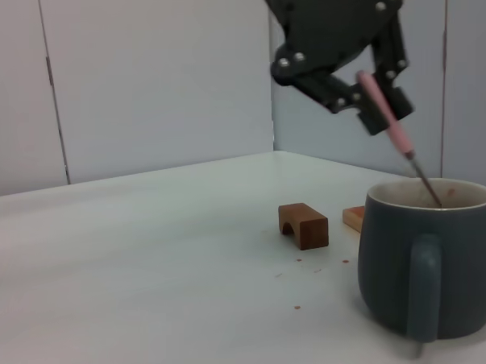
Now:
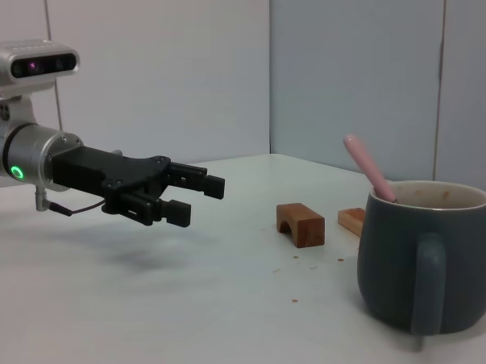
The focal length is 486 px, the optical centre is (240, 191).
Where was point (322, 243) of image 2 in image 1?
[327, 244]
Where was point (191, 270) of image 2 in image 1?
[190, 276]
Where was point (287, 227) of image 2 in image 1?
[289, 229]
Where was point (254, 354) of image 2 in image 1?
out of view
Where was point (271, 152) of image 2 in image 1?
[274, 149]
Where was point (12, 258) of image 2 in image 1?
[12, 268]
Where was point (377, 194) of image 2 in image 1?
[375, 195]
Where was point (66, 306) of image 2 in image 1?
[62, 318]
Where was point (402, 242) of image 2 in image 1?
[402, 246]
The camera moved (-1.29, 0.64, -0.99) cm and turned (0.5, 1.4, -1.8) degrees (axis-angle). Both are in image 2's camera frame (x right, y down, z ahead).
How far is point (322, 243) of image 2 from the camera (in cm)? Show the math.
In image 1: (327, 244)
Lens distortion: small
Without the rotation = (327, 244) rotated by (-0.5, -1.4, 1.8) degrees = (313, 251)
Shift in x = 313 − 322 = -9 px, too small to triangulate
Depth ≈ 49.1 cm
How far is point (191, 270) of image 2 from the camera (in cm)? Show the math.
In image 1: (190, 276)
Lens distortion: small
Without the rotation = (190, 276) rotated by (-0.5, -1.4, 1.8) degrees = (175, 279)
Shift in x = 175 − 191 = -16 px
Pixels from centre = 175 − 240 = -65 px
Depth = (focal length × move right − pixels from centre × move ahead) / shift = (486 × (-1.29) − (-65) × (-0.99)) / (-16) = (-626.94 − 64.35) / (-16) = -691.29 / (-16) = 43.2 cm
